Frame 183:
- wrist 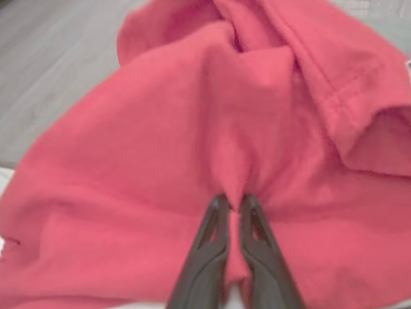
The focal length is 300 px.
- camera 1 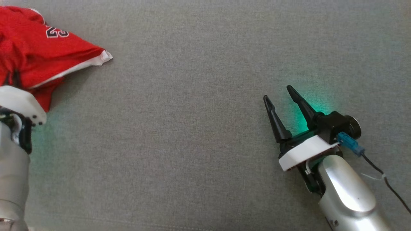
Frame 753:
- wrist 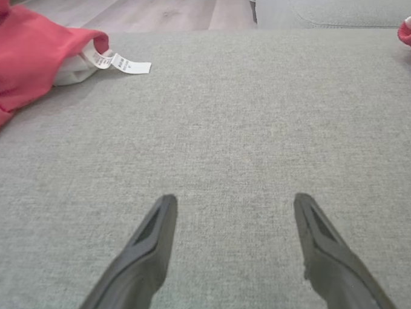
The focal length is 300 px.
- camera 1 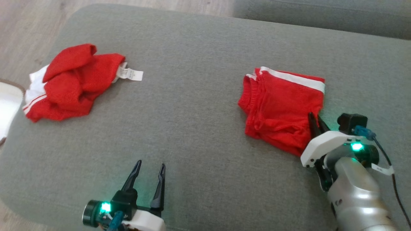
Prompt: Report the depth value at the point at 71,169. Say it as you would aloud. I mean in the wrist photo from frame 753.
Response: One hundred eighty-seven millimetres.

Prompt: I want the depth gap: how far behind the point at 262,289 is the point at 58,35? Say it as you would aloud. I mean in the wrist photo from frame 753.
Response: One hundred thirty-four millimetres.

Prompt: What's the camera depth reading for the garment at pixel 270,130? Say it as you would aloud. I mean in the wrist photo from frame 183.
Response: One hundred five millimetres.

